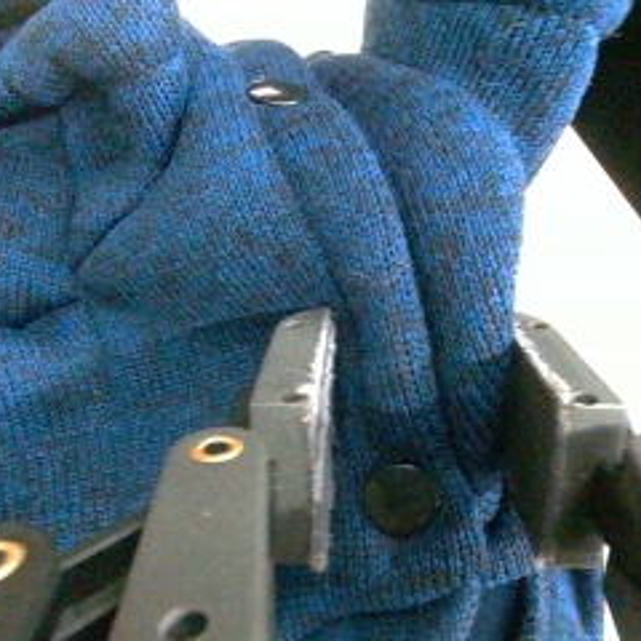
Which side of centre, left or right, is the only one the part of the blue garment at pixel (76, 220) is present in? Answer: left
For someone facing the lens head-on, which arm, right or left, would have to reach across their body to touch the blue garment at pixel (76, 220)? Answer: left
